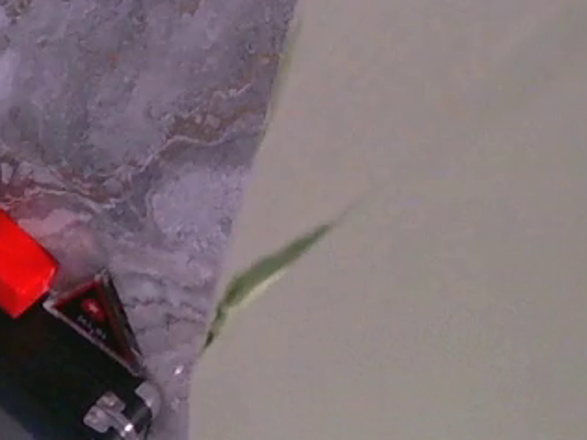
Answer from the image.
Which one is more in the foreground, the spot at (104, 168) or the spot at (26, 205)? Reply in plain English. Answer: Looking at the spot at (104, 168) and the spot at (26, 205), what sits nearer the lens is the spot at (104, 168).
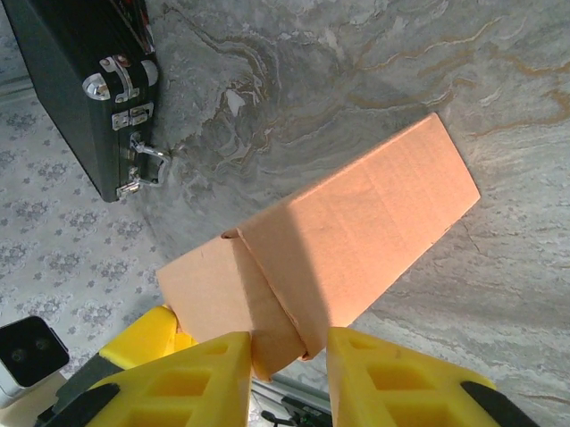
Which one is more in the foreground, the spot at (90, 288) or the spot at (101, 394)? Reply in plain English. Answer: Looking at the spot at (90, 288) and the spot at (101, 394), what sits nearer the lens is the spot at (101, 394).
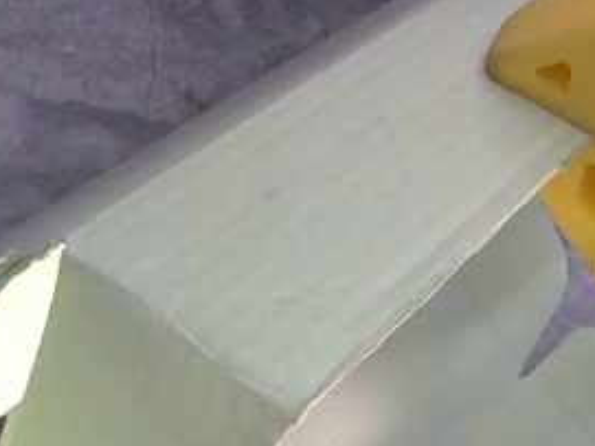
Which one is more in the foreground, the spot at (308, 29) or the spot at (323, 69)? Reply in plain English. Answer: Looking at the spot at (308, 29) and the spot at (323, 69), what sits nearer the lens is the spot at (323, 69).
